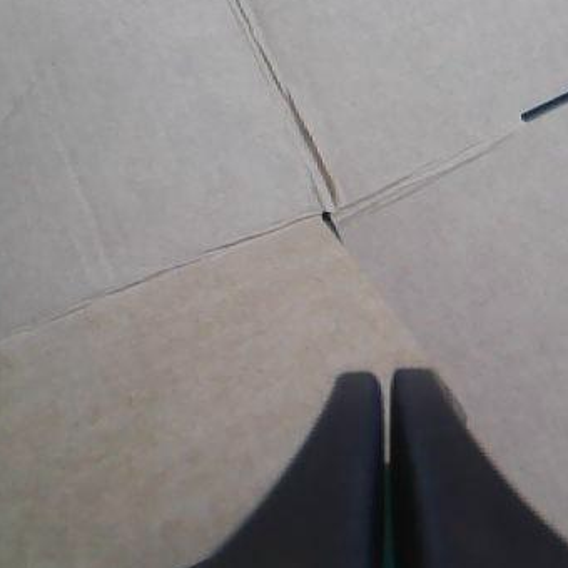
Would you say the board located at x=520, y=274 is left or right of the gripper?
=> right
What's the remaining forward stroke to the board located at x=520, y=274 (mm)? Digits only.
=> 95
